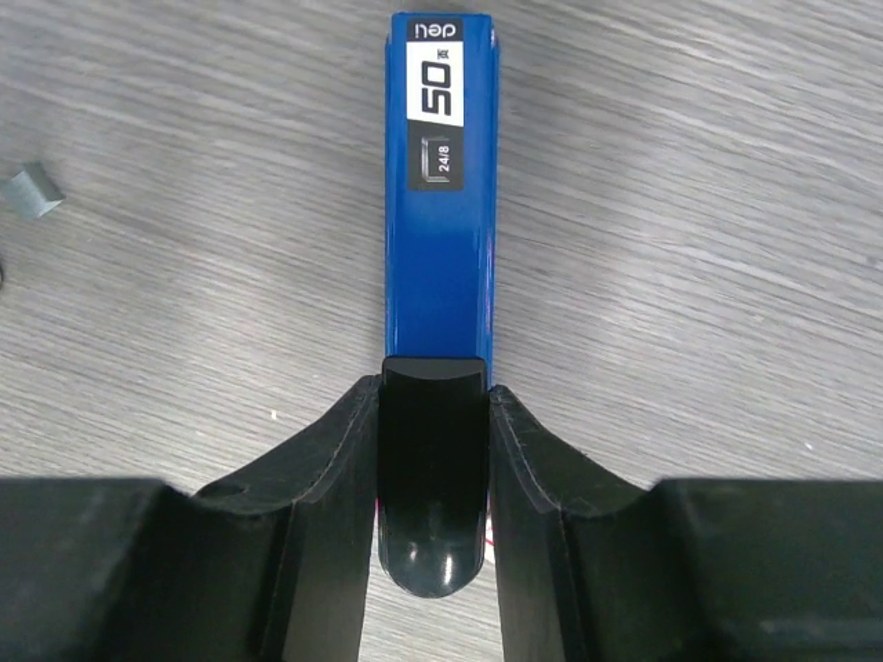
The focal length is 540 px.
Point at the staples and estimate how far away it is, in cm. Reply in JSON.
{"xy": [31, 191], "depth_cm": 17.9}
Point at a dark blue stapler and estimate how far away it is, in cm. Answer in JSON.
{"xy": [439, 207], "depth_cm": 12.6}
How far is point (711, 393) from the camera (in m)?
0.18
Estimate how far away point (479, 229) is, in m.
0.13
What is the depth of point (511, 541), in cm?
9.9
